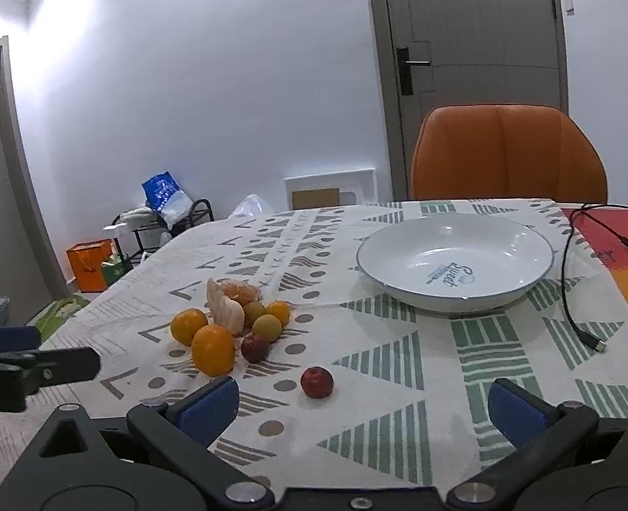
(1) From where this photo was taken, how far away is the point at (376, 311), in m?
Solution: about 0.372 m
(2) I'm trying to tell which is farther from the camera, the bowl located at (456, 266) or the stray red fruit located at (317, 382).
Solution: the bowl
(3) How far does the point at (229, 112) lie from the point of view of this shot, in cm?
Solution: about 192.1 cm
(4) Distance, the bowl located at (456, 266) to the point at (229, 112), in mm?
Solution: about 1789 mm
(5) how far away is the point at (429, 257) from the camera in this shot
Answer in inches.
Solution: about 17.6 in
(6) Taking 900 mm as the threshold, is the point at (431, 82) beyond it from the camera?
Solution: yes
